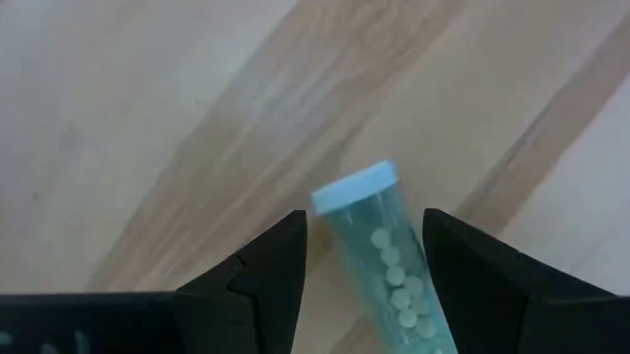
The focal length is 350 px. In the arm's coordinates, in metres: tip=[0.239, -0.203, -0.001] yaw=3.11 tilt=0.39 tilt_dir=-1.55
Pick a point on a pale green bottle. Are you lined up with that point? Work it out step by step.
Pale green bottle: pixel (388, 258)
Going straight down, the gripper lands at: (363, 222)
Gap right in the image: about 0.008 m
Gap up in the image: about -0.013 m
Image right, in the arm's axes = (cos(yaw), sin(yaw)) = (cos(3.11), sin(3.11)) = (-1.000, 0.032)
Image up, in the arm's axes = (-sin(yaw), cos(yaw)) = (-0.032, -1.000)
Move = gap right * image right + gap up * image up = 0.008 * (-1.000, 0.032) + (-0.013) * (-0.032, -1.000) = (-0.008, 0.013) m
New position = tip + move = (0.239, -0.203) + (-0.008, 0.013) = (0.231, -0.190) m
Length of the move = sqrt((-0.008)^2 + 0.013^2) = 0.015 m
Lined up (within 0.02 m)? 0.015 < 0.02, so yes
